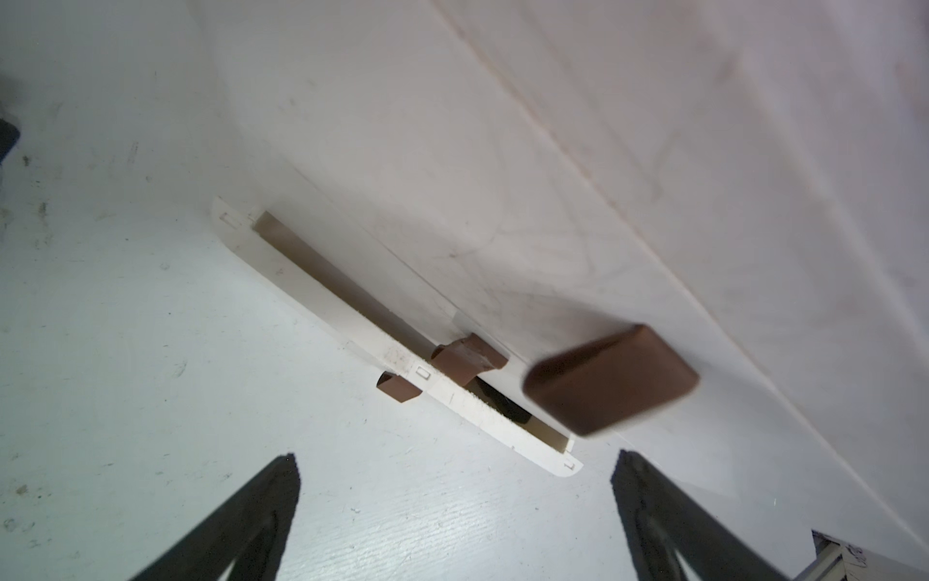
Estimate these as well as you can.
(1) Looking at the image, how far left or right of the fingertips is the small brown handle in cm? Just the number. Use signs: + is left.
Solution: 4.0
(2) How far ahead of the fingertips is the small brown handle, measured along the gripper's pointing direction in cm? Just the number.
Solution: 10.4
